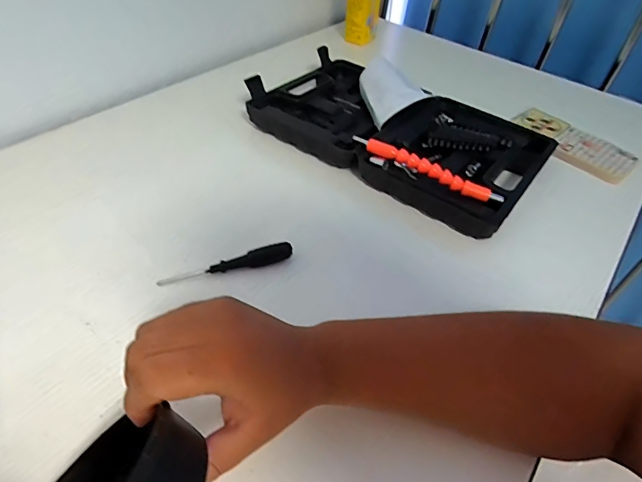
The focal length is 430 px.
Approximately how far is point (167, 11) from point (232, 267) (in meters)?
1.20

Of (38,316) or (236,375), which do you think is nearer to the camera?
(236,375)

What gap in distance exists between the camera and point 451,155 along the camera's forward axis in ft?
1.69

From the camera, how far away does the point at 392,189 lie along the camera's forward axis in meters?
0.46

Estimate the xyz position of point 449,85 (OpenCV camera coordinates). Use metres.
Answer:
(0.298, -0.359, 0.985)

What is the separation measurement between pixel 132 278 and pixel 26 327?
0.08 metres

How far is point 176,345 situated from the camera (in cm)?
20.6

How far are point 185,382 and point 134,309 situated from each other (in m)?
0.17

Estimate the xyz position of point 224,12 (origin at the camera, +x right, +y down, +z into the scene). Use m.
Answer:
(-0.281, -0.668, 1.244)

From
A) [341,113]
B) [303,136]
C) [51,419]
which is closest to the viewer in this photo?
[51,419]

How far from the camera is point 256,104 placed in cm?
53.5

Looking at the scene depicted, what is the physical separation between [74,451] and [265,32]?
1.22m

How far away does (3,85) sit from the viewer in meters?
1.33

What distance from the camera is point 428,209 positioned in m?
0.44

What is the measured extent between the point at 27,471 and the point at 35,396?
5.0 centimetres

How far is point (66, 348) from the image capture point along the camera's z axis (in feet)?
1.04

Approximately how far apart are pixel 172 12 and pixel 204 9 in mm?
104

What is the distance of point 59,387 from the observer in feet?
0.98

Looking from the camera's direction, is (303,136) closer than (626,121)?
Yes

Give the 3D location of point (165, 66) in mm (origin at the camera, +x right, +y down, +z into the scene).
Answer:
(-508, -569, 1386)

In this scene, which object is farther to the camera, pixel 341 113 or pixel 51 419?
pixel 341 113

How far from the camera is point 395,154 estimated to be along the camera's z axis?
1.506 ft

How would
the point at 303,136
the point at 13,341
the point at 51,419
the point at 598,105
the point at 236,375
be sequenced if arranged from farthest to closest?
the point at 598,105 → the point at 303,136 → the point at 13,341 → the point at 51,419 → the point at 236,375
